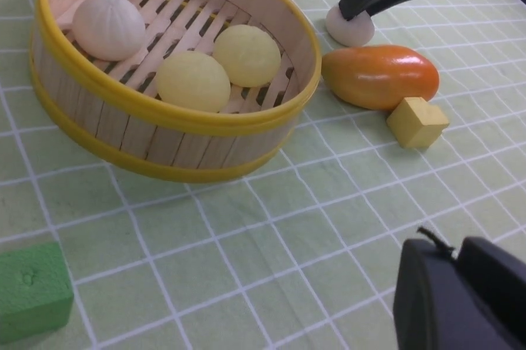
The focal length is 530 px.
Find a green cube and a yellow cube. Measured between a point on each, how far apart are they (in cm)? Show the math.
Green cube: at (30, 290), depth ≈ 26.0 cm
Yellow cube: at (416, 120), depth ≈ 48.6 cm
Gap across the image ≈ 28.0 cm
Depth gap = 48.6 − 26.0 = 22.6 cm
Total distance = √(gap across the image² + depth gap²) = √(28.0² + 22.6²) = 36.0 cm
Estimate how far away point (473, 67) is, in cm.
68.7
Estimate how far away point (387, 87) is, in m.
0.492
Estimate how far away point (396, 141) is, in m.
0.513
